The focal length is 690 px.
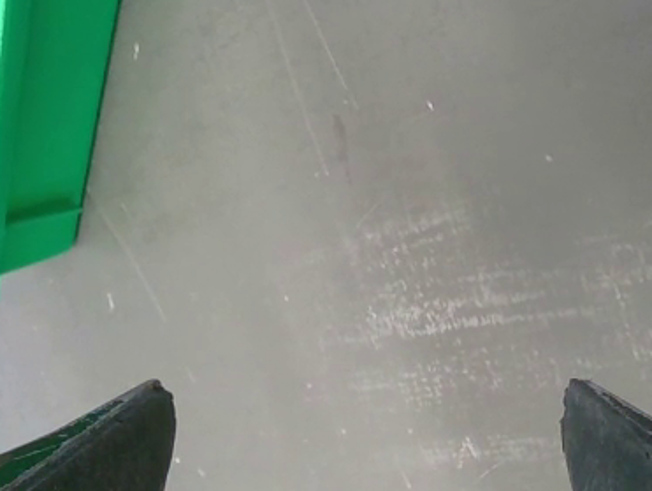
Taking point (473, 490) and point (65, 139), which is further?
point (65, 139)

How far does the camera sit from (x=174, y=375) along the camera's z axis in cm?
33.8

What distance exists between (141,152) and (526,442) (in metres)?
0.20

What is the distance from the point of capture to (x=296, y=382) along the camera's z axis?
0.958ft

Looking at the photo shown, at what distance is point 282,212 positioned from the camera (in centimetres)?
27.6

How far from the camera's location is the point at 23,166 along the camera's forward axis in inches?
11.65

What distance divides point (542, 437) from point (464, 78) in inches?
4.86

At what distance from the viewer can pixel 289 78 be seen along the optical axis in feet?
0.85

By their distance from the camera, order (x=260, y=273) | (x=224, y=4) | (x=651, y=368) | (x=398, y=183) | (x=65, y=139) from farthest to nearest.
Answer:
(x=65, y=139) → (x=260, y=273) → (x=224, y=4) → (x=398, y=183) → (x=651, y=368)

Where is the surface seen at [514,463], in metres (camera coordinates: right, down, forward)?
(0.068, 0.079, 0.239)

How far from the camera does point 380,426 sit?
27.1cm

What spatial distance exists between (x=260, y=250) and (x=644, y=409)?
0.16 meters

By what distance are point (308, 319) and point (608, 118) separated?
0.14 metres

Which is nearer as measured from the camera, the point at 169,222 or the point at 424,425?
the point at 424,425

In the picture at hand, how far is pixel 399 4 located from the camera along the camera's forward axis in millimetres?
228

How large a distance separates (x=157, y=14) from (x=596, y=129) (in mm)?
182

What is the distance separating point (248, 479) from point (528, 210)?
193mm

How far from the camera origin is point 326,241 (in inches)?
10.47

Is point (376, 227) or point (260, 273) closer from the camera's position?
point (376, 227)

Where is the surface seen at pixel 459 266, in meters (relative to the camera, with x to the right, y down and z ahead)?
(0.046, 0.007, 0.235)

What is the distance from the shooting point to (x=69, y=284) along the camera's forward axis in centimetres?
37.0

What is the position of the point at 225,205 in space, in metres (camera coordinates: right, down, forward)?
(-0.041, -0.016, 0.293)

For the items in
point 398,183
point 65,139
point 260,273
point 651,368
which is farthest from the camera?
point 65,139
